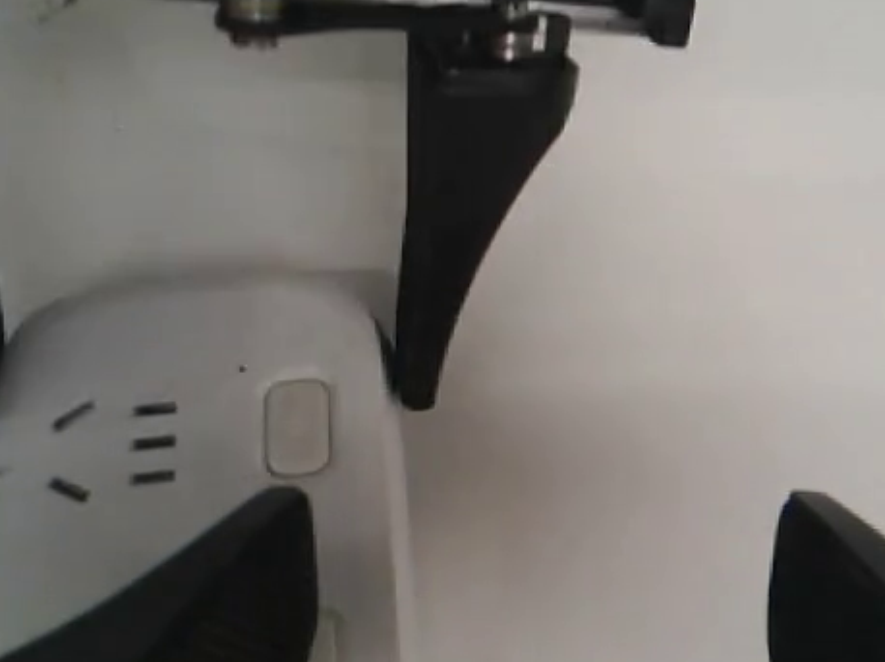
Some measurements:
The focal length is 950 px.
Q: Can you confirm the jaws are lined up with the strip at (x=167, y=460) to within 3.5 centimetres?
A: no
